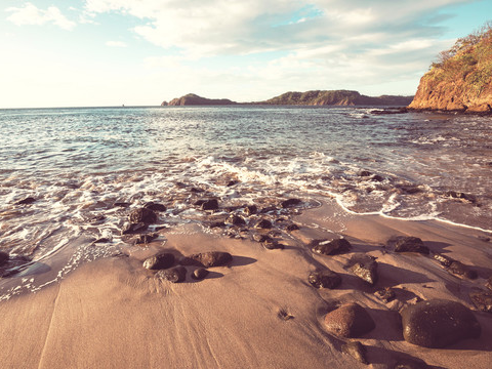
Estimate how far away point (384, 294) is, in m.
3.062
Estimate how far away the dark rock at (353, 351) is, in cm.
234.9
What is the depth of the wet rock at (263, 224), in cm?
502.0
